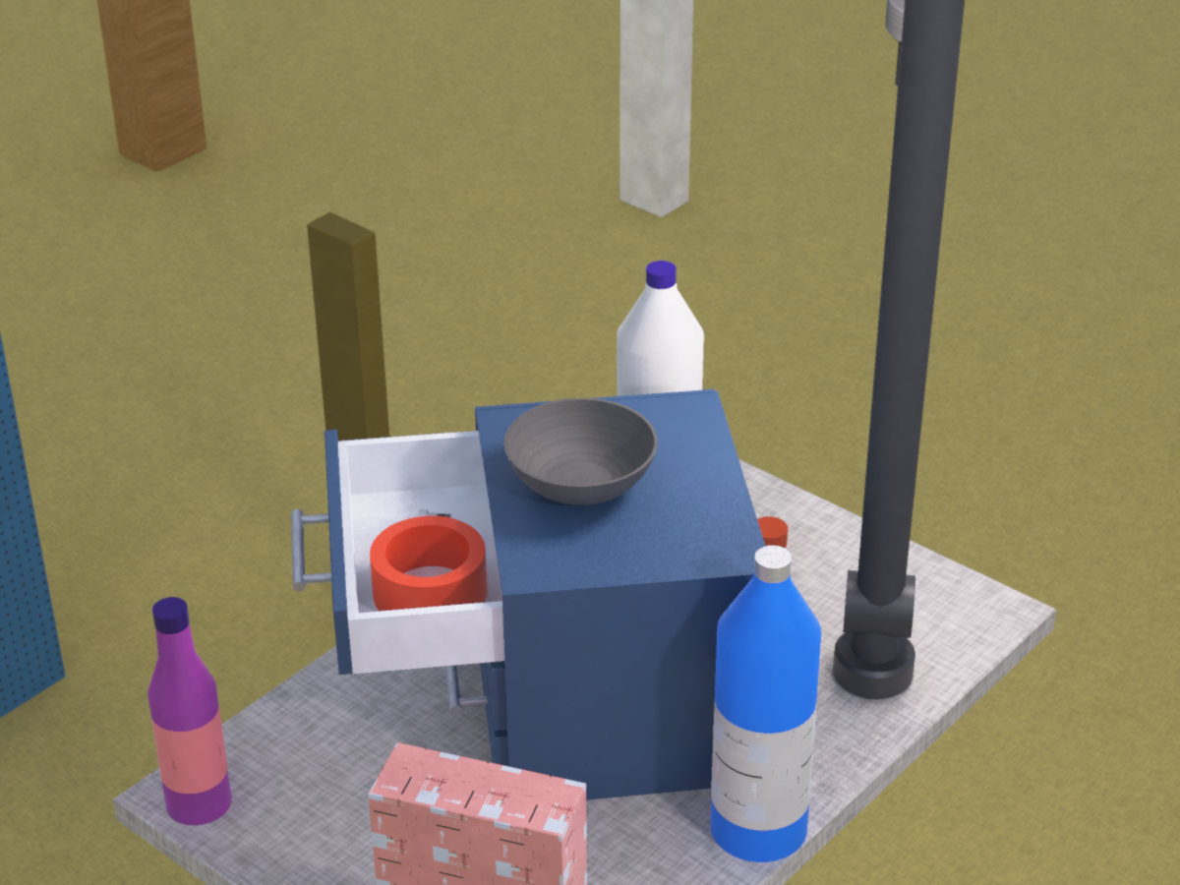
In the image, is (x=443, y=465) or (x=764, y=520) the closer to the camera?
(x=443, y=465)

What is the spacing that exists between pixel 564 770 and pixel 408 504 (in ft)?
0.994

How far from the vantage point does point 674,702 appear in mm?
1973

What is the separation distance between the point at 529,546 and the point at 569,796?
0.951 feet

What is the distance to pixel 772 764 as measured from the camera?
1.896 metres

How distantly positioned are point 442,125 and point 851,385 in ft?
4.441

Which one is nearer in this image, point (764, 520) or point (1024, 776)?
point (764, 520)

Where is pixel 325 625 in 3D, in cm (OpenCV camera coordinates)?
(-42.8, 29.7, 357.4)

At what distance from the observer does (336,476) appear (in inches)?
80.07

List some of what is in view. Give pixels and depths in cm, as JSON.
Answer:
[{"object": "bottle", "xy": [187, 722], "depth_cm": 193.4}]

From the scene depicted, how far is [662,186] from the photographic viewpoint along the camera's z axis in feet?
15.136

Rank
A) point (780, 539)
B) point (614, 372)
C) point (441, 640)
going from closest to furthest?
point (441, 640) < point (780, 539) < point (614, 372)

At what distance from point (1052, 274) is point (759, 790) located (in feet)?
8.995

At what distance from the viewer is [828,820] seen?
6.585 feet

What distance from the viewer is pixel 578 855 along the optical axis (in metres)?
1.746

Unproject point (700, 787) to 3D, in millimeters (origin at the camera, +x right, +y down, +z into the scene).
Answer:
(102, 318, 2038)

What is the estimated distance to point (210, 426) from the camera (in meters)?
4.039

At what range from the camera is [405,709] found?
2132 millimetres
